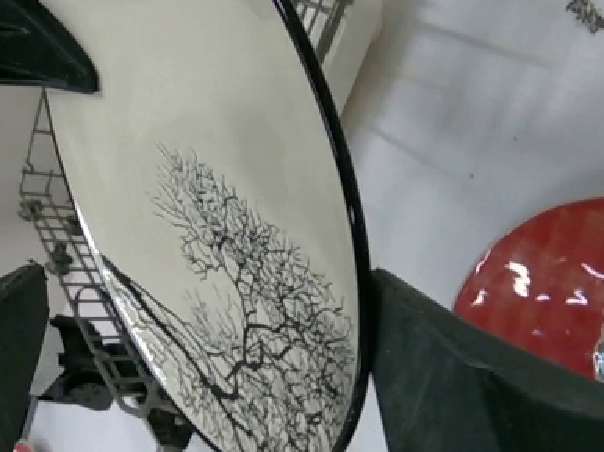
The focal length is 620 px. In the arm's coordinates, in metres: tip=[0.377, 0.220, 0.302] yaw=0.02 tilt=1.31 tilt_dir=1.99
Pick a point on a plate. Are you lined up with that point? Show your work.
Plate: at (207, 165)
Where the gripper would land if lowered straight down: (296, 285)
Error right in the image ≈ -0.032 m
Error up in the image ≈ 0.040 m
Image right, in the arm's axes = (cos(yaw), sin(yaw)) = (cos(0.02), sin(0.02)) = (1.000, 0.020)
Image up, in the arm's axes = (-sin(yaw), cos(yaw)) = (-0.020, 1.000)
Move = error right × image right + error up × image up = -0.032 × (1.000, 0.020) + 0.040 × (-0.020, 1.000) = (-0.033, 0.039) m
Target = tip + move = (0.377, 0.220) + (-0.033, 0.039) = (0.344, 0.259) m
Length of the move = √((-0.033)² + 0.039²) = 0.051 m
Lined up (within 0.02 m)? 0.051 ≥ 0.02, so no
